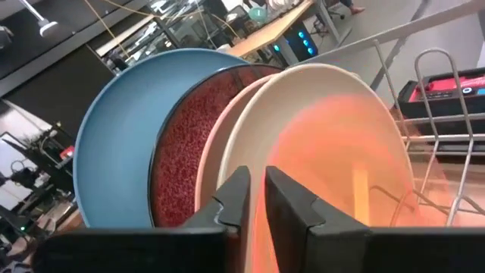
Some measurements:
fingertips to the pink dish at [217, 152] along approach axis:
1.5 inches
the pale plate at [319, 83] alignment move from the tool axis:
right by 1.7 inches, up by 1.1 inches
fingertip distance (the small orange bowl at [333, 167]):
3.0 inches
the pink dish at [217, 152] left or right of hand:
left
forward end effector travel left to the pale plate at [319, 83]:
2.9 inches
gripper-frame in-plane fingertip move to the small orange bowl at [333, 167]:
right by 2.0 inches, down by 0.9 inches
